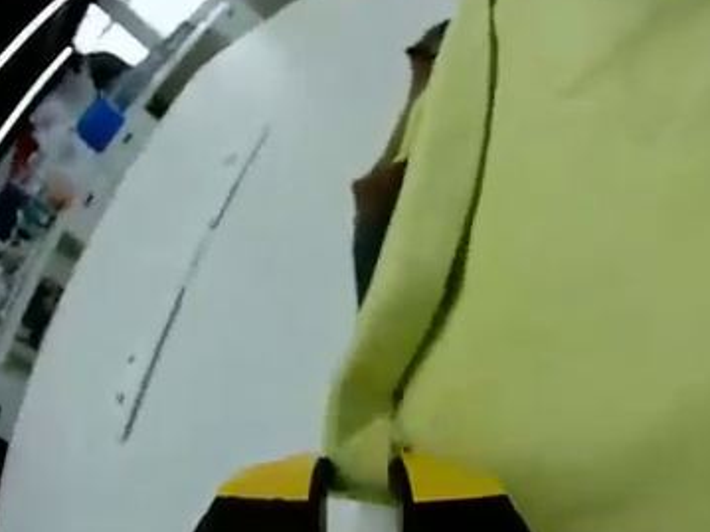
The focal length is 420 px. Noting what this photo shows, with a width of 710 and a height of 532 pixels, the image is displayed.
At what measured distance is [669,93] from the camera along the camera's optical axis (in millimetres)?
116

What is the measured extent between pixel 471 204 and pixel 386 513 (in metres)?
0.114

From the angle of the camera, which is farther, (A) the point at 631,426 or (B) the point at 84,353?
(B) the point at 84,353

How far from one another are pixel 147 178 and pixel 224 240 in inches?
15.83

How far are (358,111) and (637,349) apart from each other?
0.755 ft

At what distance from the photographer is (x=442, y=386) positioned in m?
0.124

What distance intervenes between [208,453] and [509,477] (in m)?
0.155

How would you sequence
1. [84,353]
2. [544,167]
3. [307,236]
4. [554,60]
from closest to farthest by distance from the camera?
1. [544,167]
2. [554,60]
3. [307,236]
4. [84,353]

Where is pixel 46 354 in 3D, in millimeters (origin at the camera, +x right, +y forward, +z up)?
(-526, 563, -147)

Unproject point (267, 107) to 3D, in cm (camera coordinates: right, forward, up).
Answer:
(-8.7, 39.6, 15.9)

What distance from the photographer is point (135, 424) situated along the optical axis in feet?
0.836

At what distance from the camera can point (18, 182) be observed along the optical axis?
4189 millimetres

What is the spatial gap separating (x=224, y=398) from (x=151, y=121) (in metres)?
2.291

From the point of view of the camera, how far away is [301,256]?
0.225 m

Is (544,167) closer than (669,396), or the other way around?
(669,396)

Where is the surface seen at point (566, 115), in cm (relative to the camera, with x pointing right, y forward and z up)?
(8.2, 14.1, 5.9)

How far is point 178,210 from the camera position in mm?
406

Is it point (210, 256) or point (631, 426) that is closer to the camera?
point (631, 426)

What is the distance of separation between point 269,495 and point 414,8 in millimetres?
372

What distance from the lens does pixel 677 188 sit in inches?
4.00

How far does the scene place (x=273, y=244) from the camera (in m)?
0.249

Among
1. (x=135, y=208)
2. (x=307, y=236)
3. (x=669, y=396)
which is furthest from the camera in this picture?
(x=135, y=208)

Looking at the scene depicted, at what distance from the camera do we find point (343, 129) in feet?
0.892
